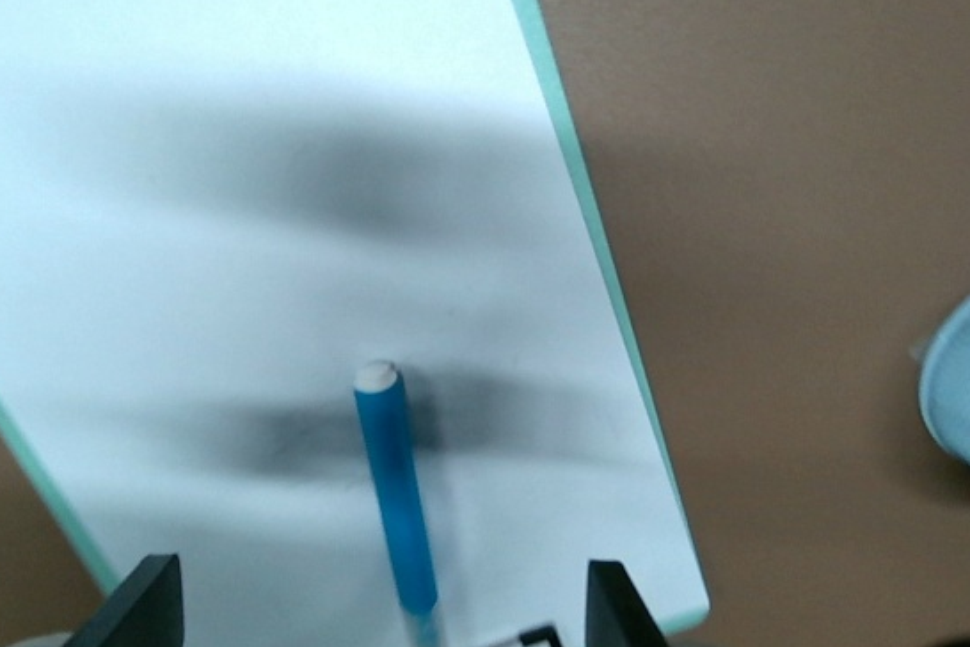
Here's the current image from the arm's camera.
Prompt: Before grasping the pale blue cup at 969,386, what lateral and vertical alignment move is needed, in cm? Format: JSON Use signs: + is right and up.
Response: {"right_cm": 19.4, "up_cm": 3.1}

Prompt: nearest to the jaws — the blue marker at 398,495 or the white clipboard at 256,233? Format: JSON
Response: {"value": "blue marker"}

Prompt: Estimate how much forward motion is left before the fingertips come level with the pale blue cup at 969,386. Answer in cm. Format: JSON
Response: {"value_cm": 7.1}

